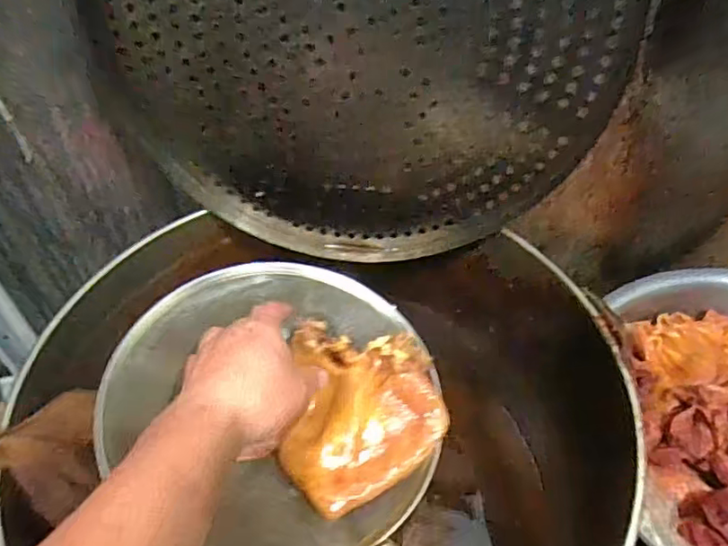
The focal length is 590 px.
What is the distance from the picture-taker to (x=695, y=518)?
28.61 inches

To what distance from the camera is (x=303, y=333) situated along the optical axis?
20.70 inches

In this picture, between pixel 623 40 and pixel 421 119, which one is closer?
pixel 623 40

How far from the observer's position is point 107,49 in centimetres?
54.7

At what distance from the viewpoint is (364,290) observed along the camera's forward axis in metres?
0.572

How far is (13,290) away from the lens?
74.6 centimetres

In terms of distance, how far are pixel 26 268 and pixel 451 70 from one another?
57.3 centimetres

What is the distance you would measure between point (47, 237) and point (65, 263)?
43mm

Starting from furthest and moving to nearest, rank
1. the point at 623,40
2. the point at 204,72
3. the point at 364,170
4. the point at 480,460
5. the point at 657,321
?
the point at 657,321
the point at 480,460
the point at 364,170
the point at 204,72
the point at 623,40

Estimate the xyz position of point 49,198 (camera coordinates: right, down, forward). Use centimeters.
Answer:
(-35.8, -8.4, 67.4)

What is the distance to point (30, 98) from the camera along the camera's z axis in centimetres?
58.2

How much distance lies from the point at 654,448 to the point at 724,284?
300mm

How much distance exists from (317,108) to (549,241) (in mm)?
500

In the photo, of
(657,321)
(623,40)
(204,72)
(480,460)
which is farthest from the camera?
(657,321)

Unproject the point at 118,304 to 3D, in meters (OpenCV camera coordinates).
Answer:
(-0.250, 0.032, 0.601)

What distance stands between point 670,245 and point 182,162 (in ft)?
2.770

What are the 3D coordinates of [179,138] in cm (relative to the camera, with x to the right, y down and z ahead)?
(-18.5, -13.5, 59.5)

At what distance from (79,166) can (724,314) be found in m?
0.969

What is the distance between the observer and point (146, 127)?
23.55 inches

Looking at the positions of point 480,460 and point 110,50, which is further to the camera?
point 480,460

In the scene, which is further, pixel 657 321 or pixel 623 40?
pixel 657 321

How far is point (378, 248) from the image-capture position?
0.645 m

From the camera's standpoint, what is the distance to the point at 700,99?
78.8 cm
